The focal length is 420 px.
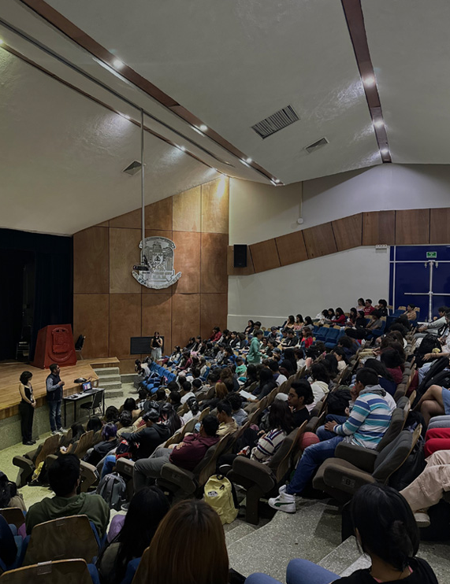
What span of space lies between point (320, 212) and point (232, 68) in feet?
24.8

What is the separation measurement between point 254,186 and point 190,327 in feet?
16.3

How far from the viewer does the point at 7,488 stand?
2.99 metres

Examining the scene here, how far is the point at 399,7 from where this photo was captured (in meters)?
4.30

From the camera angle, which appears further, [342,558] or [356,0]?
[356,0]

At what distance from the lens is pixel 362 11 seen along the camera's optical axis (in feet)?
15.0

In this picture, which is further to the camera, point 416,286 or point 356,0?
point 416,286

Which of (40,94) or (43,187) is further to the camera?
(43,187)

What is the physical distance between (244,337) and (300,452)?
295 inches

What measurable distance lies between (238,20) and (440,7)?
197cm

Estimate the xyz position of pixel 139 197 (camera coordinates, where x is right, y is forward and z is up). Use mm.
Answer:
(-2400, 11898, 2630)

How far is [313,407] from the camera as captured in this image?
4202 mm

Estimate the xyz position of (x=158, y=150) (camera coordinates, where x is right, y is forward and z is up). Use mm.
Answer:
(-1481, 9426, 3127)

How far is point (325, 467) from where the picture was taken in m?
2.76

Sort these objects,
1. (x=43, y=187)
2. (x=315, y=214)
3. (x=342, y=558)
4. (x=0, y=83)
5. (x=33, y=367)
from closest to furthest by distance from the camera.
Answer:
1. (x=342, y=558)
2. (x=0, y=83)
3. (x=43, y=187)
4. (x=33, y=367)
5. (x=315, y=214)

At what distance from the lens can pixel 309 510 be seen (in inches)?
121

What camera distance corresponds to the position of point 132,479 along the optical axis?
12.8 feet

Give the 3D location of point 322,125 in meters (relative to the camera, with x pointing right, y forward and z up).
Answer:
(1.81, 7.90, 3.09)

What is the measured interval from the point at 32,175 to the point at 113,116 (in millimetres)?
1956

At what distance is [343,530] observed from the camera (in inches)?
103

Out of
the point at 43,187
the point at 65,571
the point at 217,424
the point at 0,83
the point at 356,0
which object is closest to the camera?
the point at 65,571

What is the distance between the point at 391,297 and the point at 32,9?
32.9 ft

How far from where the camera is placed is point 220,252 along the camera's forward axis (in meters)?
14.1
